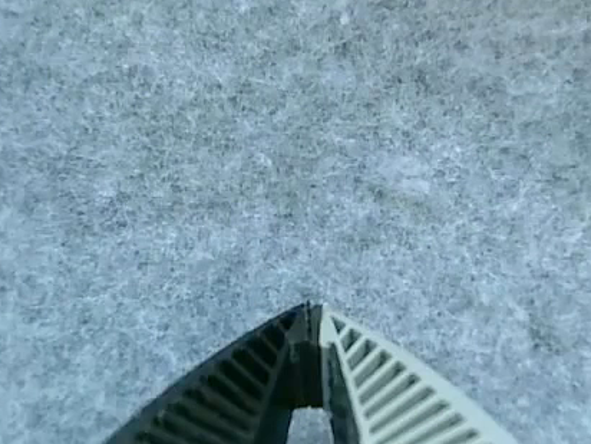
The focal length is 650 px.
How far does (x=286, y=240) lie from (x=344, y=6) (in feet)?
0.162

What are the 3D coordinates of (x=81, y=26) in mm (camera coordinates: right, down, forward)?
(-45, -41, 139)

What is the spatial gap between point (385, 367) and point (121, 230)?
6.4 cm

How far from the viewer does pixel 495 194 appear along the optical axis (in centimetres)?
12.9

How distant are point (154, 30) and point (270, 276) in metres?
0.057

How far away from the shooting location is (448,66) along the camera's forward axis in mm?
130

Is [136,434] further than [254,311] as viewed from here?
No

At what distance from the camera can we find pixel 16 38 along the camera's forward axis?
0.141 metres

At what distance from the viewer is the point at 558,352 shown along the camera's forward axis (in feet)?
0.416

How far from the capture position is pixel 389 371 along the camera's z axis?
0.104m

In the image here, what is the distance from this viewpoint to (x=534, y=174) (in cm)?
12.8

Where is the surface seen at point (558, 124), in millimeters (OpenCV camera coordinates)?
(53, -20, 127)

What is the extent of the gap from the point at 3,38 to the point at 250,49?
53mm

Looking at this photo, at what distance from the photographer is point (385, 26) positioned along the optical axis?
0.432 ft

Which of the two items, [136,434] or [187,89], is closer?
[136,434]

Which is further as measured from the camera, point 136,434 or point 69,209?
point 69,209

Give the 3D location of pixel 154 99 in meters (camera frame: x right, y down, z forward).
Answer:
(-0.029, -0.025, 0.137)

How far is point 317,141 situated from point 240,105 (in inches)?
0.70

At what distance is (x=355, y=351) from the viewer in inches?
4.41

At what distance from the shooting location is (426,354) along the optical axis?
13.0 cm

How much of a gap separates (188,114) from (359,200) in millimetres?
40
